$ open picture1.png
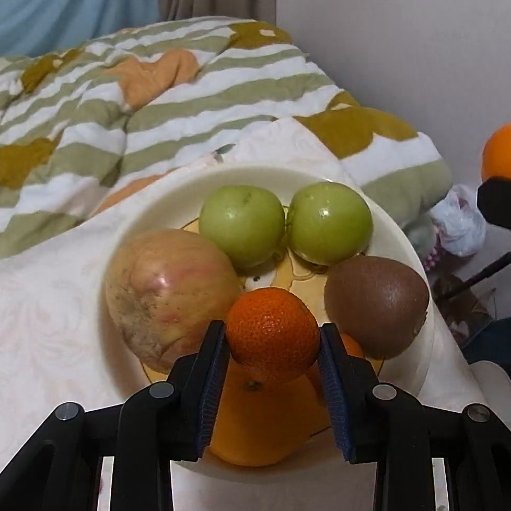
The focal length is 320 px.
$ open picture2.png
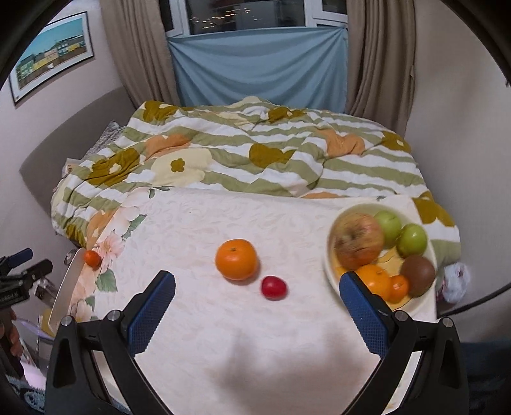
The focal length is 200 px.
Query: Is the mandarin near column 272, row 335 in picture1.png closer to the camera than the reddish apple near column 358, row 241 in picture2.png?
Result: yep
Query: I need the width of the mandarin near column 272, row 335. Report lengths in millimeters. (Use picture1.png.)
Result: 32
